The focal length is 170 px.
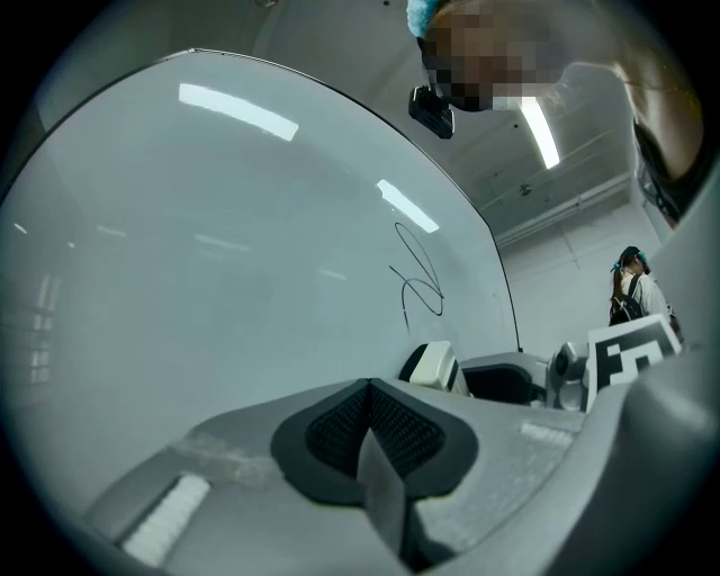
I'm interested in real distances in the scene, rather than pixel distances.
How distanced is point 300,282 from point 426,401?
109 mm

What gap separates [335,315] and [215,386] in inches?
3.64

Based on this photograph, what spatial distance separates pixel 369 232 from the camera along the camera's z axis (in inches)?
7.04

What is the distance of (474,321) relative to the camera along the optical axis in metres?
0.276

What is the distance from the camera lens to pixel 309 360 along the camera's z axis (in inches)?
4.26

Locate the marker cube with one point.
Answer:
(631,351)

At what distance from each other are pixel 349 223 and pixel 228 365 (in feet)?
0.508

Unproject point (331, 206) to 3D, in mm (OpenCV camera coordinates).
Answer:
(-31, -84, 158)

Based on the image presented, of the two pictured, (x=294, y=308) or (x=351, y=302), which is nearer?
(x=294, y=308)

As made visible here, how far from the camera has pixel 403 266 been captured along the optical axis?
0.638 ft

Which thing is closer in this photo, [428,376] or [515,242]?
[428,376]

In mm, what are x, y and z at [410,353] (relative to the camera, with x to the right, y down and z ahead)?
(48, 65, 162)

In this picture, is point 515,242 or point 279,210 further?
point 515,242

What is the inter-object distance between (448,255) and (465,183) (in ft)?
9.188

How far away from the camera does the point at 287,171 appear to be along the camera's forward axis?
0.139 m

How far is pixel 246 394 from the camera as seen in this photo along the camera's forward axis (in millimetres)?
79

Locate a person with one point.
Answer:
[631, 294]

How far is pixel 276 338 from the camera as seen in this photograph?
0.100 metres

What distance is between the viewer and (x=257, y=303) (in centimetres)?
9.9
